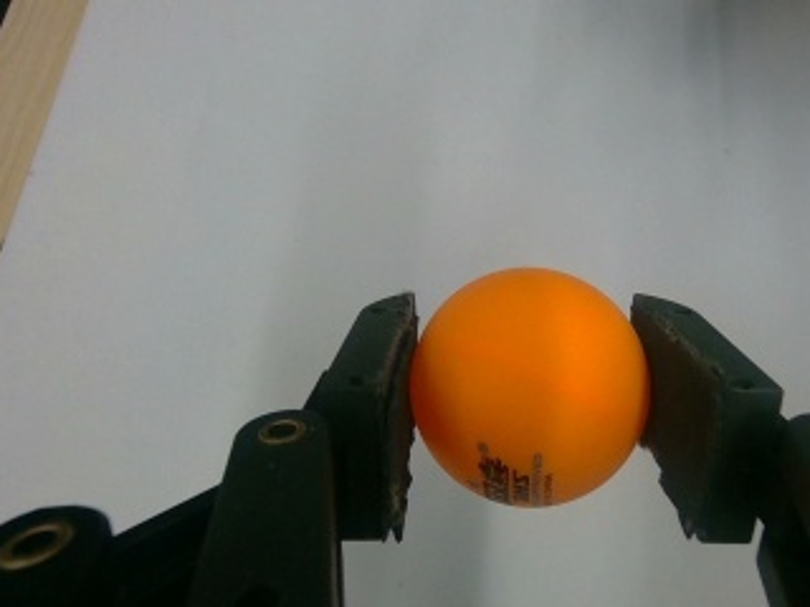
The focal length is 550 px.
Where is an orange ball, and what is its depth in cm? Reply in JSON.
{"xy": [530, 385], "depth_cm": 7.1}
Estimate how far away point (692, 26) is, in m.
0.273
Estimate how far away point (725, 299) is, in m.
0.228
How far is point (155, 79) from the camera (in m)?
0.334
